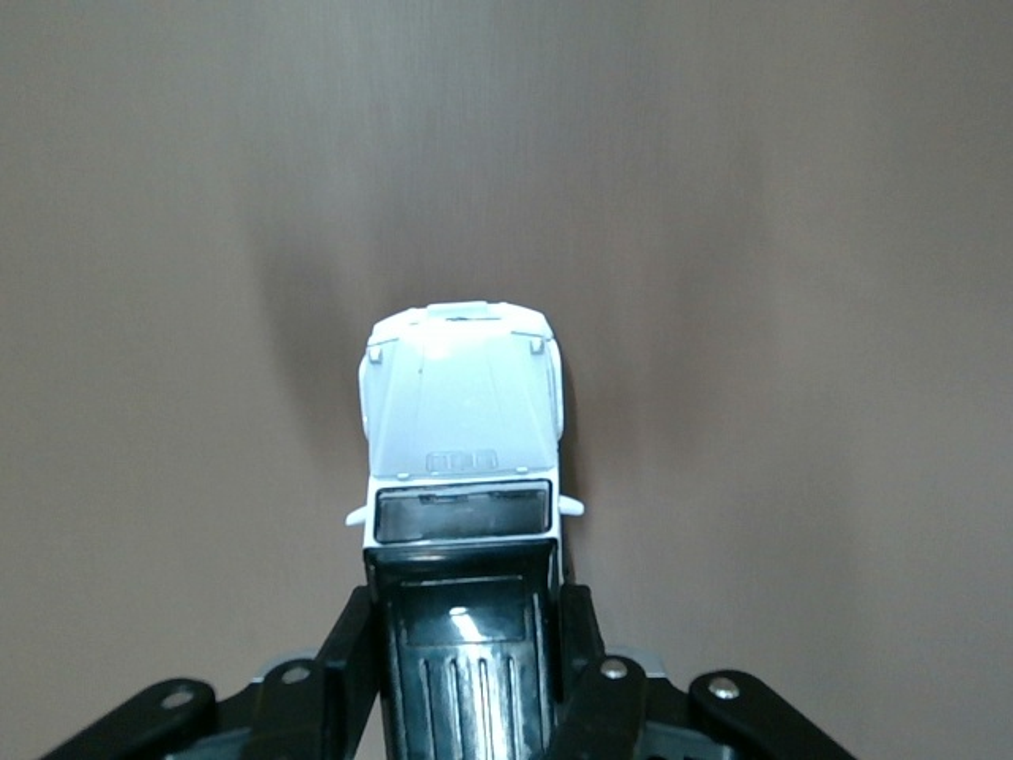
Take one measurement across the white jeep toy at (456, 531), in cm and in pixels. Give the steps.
Real span ≈ 4.5 cm
Opposite edges: (364, 531), (561, 531)
Span in pixels = 561 - 364 = 197 px
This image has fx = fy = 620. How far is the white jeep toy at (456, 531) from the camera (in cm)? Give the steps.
Depth = focal length × real span / span in pixels = 620 × 4.5 / 197 = 14.2 cm
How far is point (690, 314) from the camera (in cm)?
17.2
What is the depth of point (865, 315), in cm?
17.2
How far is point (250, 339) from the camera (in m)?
0.173
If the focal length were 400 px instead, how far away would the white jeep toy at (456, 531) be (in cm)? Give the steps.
Depth = focal length × real span / span in pixels = 400 × 4.5 / 197 = 9.1 cm
